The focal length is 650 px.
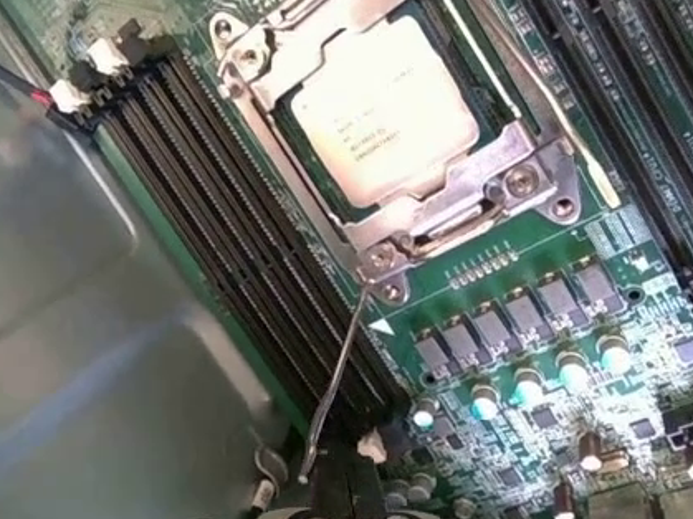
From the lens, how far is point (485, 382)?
0.695 ft

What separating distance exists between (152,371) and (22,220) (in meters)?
0.060

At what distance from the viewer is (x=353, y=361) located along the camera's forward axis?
222 millimetres

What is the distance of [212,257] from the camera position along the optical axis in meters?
0.220

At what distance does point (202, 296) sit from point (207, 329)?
1.2 centimetres

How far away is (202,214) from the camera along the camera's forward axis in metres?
0.216

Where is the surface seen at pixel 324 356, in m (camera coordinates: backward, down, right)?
(-0.224, 0.033, -0.008)

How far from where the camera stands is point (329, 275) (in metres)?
0.215

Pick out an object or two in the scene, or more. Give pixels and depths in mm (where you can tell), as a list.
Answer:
- cpu (381,114): 184 mm
- green motherboard (626,263): 187 mm
- thin wire lever (336,377)

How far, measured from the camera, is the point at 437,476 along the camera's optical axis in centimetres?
23.2

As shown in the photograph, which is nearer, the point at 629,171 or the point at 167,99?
the point at 629,171

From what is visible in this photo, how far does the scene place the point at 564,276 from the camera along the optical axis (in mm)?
192

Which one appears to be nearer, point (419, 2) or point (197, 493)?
point (419, 2)

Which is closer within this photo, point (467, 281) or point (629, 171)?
point (629, 171)

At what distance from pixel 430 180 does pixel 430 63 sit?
0.032 meters

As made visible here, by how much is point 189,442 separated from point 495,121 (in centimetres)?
13.3

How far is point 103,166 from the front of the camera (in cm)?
22.0

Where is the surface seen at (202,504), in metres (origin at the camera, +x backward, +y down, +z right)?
(-0.196, 0.077, -0.045)
